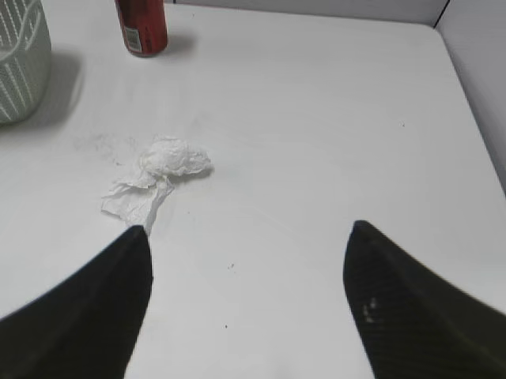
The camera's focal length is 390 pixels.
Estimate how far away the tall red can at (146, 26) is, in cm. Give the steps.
True span ≈ 5.0 cm
Edges: (122, 29), (165, 24)
Span in the image = √((165 - 122)² + (29 - 24)²) = 43 px
Depth = focal length × true span / span in the image = 390 × 5.0 / 43 = 45.3 cm
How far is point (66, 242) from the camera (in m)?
0.340
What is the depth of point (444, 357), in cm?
6.6
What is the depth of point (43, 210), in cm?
35.6
